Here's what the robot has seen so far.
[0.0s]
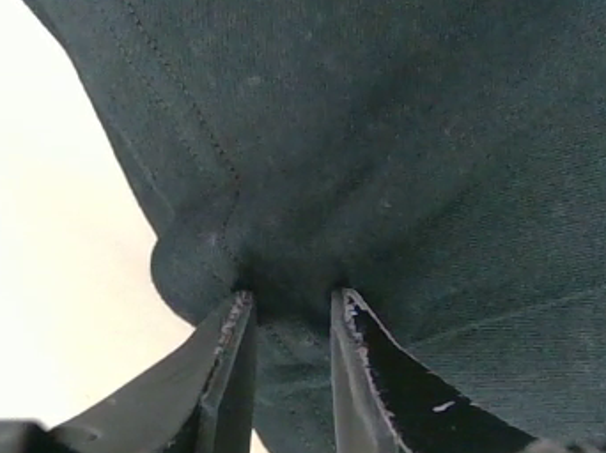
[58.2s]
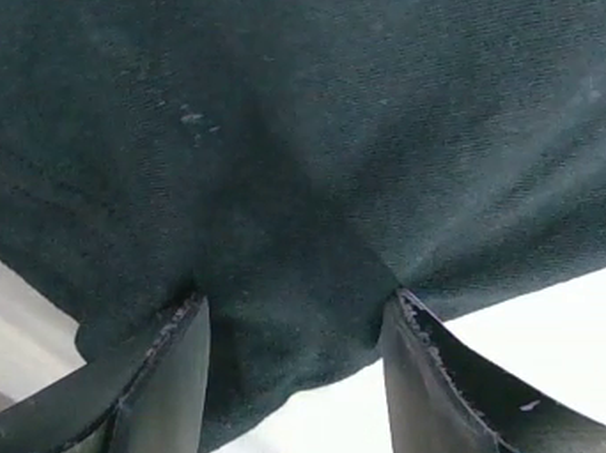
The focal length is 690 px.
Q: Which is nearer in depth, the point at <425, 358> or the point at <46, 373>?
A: point at <425, 358>
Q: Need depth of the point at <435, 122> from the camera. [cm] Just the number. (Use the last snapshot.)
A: 11.8
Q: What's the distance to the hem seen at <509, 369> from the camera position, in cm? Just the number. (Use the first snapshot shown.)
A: 14.7
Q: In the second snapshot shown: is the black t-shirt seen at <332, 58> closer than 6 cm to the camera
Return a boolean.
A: false
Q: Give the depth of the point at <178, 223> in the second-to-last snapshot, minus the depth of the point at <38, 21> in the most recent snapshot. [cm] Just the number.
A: 5.9
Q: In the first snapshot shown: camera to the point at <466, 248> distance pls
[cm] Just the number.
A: 14.0
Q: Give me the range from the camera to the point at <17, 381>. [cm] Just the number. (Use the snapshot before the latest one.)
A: 22.7
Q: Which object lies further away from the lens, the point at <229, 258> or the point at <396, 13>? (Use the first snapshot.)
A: point at <229, 258>
